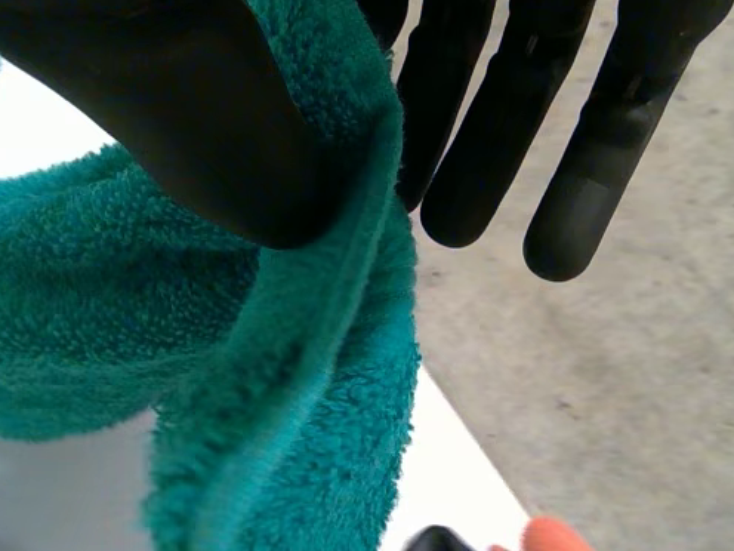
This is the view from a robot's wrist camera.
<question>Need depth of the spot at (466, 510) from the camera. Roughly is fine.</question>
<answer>55 centimetres</answer>
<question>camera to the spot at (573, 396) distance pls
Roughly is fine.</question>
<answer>63 centimetres</answer>
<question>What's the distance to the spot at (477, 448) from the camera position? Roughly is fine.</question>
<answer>66 centimetres</answer>
